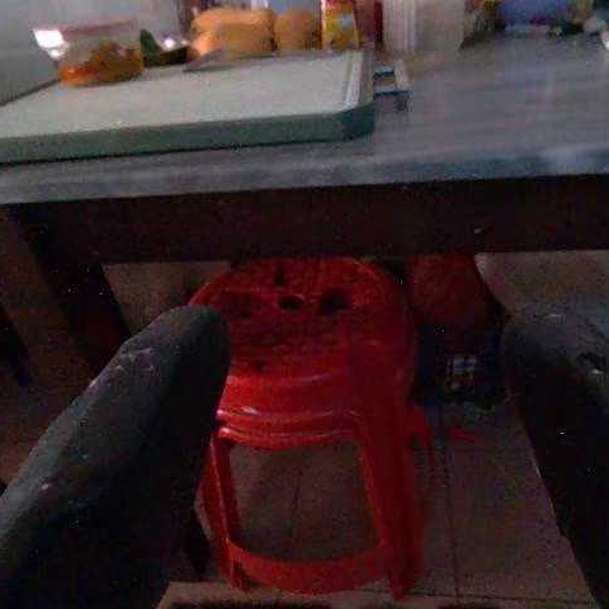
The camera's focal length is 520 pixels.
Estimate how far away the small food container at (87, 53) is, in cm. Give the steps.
True size ≈ 9.1 cm
Edges: (52, 57), (139, 49)
Size in the image = √((139 - 52)² + (57 - 49)²) = 87 px
Depth = focal length × true size / size in the image = 520 × 9.1 / 87 = 54.4 cm
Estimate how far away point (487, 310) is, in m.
0.958
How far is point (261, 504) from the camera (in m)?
0.937
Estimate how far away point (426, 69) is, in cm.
59.5
